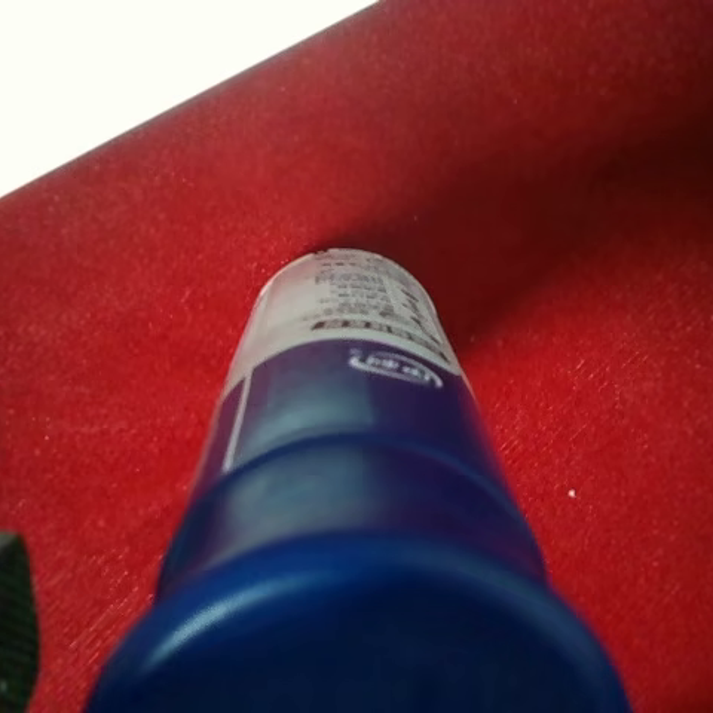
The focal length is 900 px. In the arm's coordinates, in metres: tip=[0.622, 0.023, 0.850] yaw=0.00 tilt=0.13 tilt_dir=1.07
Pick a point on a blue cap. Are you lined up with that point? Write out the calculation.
Blue cap: at (363, 594)
Where the gripper would land: (352, 340)
Gap right in the picture ~ -0.007 m
Gap up in the picture ~ 0.027 m (measured in the arm's xy plane; from this camera angle, the point appears below the landing spot)
Picture right, in the arm's axes = (cos(yaw), sin(yaw)) = (cos(0.00), sin(0.00)) = (1.000, 0.000)
Picture up, in the arm's axes = (-sin(yaw), cos(yaw)) = (0.000, 1.000)
Move = gap right * picture right + gap up * picture up = -0.007 * (1.000, 0.000) + 0.027 * (0.000, 1.000) = (-0.007, 0.027) m
Goal = tip + move = (0.622, 0.023) + (-0.007, 0.027) = (0.615, 0.050) m
Distance to move = sqrt((-0.007)**2 + 0.027**2) = 0.028 m
Lined up (within 0.02 m)? 0.028 >= 0.02, so no
